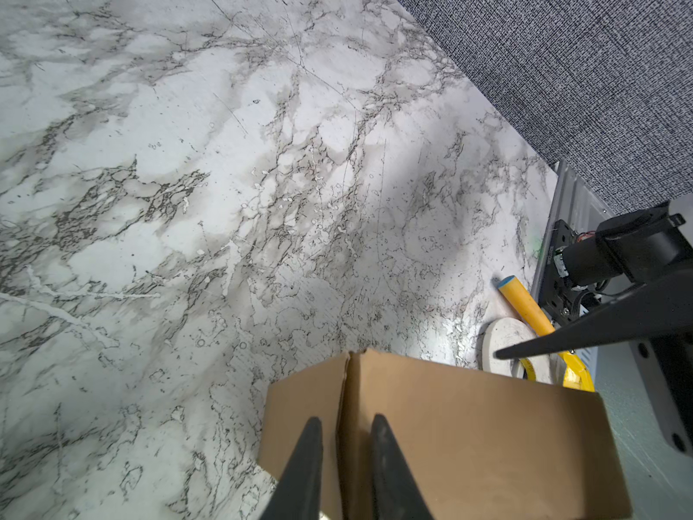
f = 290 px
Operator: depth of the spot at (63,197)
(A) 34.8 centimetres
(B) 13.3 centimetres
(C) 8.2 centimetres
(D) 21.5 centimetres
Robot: (D) 21.5 centimetres
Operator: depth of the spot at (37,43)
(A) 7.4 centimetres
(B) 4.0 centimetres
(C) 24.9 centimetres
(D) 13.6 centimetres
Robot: (C) 24.9 centimetres
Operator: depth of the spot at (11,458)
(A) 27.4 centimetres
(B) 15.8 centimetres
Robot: (B) 15.8 centimetres
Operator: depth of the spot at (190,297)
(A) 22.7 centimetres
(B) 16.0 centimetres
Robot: (A) 22.7 centimetres
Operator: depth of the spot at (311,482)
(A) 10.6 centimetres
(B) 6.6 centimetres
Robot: (B) 6.6 centimetres
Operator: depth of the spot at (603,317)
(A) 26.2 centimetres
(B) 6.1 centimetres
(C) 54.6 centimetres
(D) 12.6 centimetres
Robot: (D) 12.6 centimetres
